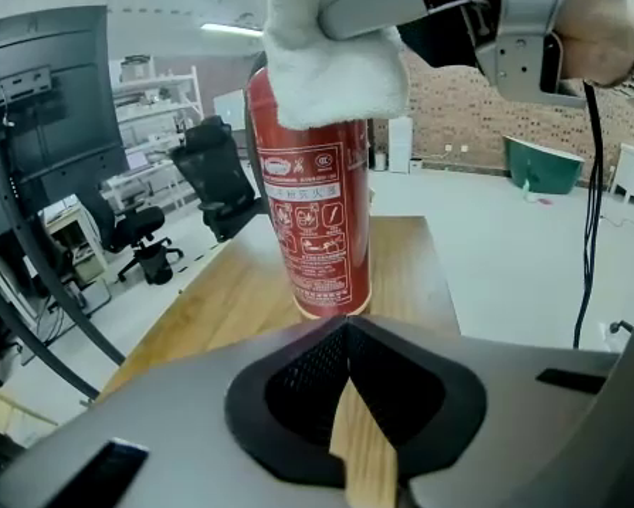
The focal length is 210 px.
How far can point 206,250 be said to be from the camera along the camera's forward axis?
2010 mm

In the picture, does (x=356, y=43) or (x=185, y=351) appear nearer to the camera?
(x=356, y=43)

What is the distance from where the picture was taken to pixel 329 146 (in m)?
0.174

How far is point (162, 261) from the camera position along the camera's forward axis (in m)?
1.638

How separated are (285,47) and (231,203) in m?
1.583

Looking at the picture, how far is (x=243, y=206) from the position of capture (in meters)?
1.605

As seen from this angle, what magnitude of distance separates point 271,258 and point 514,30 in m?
0.576

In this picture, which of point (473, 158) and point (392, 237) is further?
point (473, 158)

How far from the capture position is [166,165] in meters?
2.389

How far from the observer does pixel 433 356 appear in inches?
2.63

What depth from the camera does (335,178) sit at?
0.632ft

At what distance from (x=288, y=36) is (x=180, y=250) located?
2.232 metres

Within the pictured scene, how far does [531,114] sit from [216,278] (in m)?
3.898

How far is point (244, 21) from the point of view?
202.9cm

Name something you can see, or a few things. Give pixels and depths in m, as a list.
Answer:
- red fire extinguisher (317, 219): 0.216 m

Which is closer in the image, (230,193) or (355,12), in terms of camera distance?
(355,12)

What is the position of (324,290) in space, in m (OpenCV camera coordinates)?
(0.009, 0.047, 0.281)

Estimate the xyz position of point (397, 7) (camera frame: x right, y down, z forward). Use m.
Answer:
(0.038, -0.122, 0.057)
